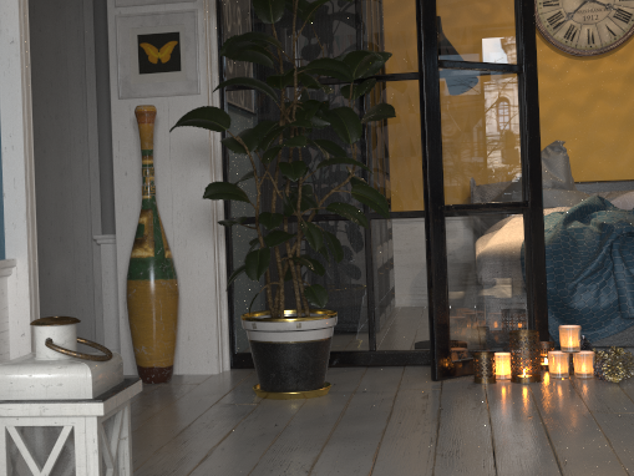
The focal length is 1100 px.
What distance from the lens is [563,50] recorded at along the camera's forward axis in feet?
23.3

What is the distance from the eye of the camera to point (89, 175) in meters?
5.05

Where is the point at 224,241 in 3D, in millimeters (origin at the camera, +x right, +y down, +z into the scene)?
(-397, 13, 4729)

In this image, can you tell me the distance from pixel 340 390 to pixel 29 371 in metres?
2.07

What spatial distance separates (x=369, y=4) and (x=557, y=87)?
9.31 feet

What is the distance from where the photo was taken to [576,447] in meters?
3.09

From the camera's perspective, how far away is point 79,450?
218 centimetres

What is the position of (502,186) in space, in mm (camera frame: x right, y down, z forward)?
(738, -208, 4446)

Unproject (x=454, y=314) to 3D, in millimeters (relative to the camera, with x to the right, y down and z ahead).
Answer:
(522, 291, 4274)

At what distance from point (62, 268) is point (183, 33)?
1286 millimetres

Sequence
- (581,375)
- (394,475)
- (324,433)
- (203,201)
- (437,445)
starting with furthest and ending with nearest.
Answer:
(203,201)
(581,375)
(324,433)
(437,445)
(394,475)

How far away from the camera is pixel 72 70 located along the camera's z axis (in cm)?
504

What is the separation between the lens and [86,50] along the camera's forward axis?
4.95 m

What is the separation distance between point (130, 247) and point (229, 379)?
2.35 ft

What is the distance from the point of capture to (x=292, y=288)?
4736 mm

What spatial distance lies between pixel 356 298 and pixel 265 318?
2.74 feet

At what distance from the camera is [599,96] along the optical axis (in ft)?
23.4

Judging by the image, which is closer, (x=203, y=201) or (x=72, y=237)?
(x=203, y=201)

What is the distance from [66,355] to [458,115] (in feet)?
7.88

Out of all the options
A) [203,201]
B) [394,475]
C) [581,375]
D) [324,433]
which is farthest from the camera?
[203,201]

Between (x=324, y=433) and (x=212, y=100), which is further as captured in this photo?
(x=212, y=100)

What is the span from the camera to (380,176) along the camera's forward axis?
15.3 feet

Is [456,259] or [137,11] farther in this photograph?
[137,11]
